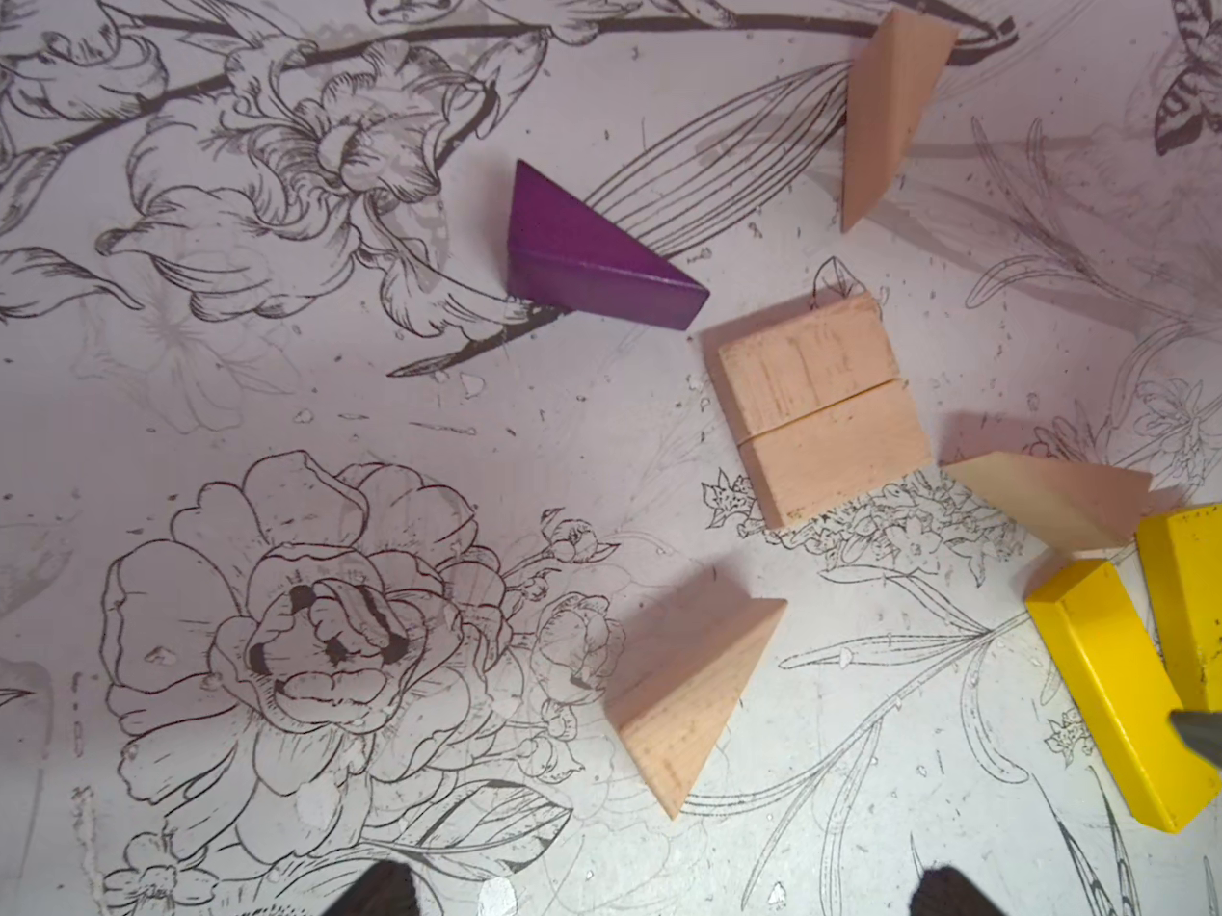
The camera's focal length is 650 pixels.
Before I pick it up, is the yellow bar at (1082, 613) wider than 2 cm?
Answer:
Yes
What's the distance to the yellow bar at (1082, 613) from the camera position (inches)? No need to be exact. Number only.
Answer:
9
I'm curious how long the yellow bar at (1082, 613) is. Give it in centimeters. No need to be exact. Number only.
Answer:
10
